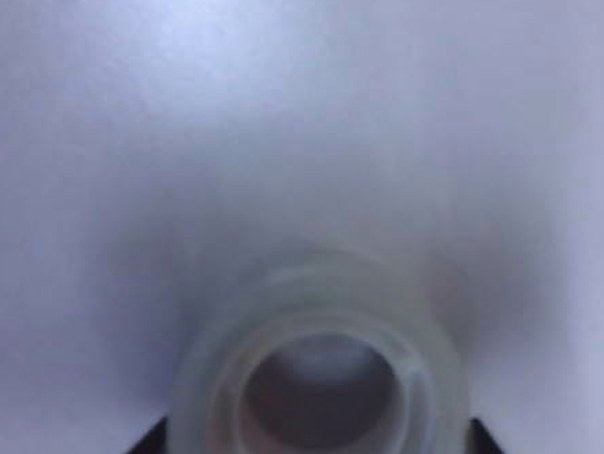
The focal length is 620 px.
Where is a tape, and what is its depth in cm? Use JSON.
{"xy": [319, 397], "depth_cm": 10.8}
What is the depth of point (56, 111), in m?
0.104
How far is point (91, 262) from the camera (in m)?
0.107
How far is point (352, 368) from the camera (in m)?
0.108
